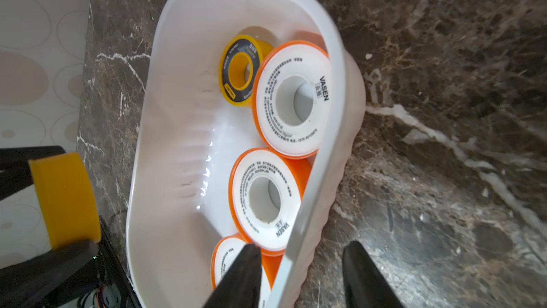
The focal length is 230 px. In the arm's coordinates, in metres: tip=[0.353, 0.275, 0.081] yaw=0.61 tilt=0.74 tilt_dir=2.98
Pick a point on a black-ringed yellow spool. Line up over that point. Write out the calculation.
Black-ringed yellow spool: at (247, 51)
Where the gripper would land: (309, 248)
Error right in the image: about -0.082 m
Error up in the image: about 0.106 m
Image right, in the arm's axes = (cos(yaw), sin(yaw)) = (cos(0.61), sin(0.61)) = (0.820, 0.573)
Image up, in the arm's axes = (-sin(yaw), cos(yaw)) = (-0.573, 0.820)
Move = error right * image right + error up * image up = -0.082 * (0.820, 0.573) + 0.106 * (-0.573, 0.820) = (-0.128, 0.040) m
New position = tip + move = (0.353, 0.275) + (-0.128, 0.040) = (0.225, 0.315) m
Length of the move = sqrt((-0.128)^2 + 0.040^2) = 0.134 m
Lined up already (within 0.02 m)? 0.134 >= 0.02, so no
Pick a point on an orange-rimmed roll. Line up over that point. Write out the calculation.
Orange-rimmed roll: at (292, 85)
Where the gripper would land: (309, 248)
Error right in the image: about -0.040 m
Error up in the image: about 0.078 m
Image right, in the arm's axes = (cos(yaw), sin(yaw)) = (cos(0.61), sin(0.61)) = (0.820, 0.573)
Image up, in the arm's axes = (-sin(yaw), cos(yaw)) = (-0.573, 0.820)
Move = error right * image right + error up * image up = -0.040 * (0.820, 0.573) + 0.078 * (-0.573, 0.820) = (-0.077, 0.041) m
New position = tip + move = (0.353, 0.275) + (-0.077, 0.041) = (0.276, 0.316) m
Length of the move = sqrt((-0.077)^2 + 0.041^2) = 0.087 m
Lined up already (within 0.02 m)? 0.087 >= 0.02, so no
